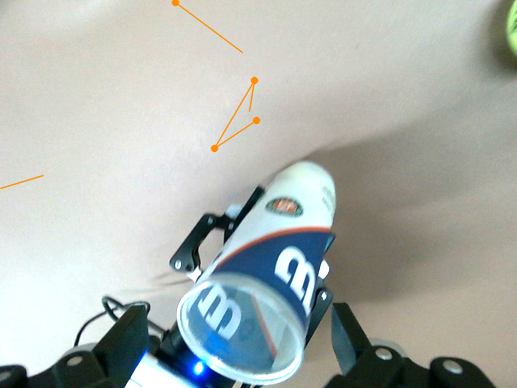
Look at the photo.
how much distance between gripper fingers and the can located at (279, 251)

3.7 centimetres.

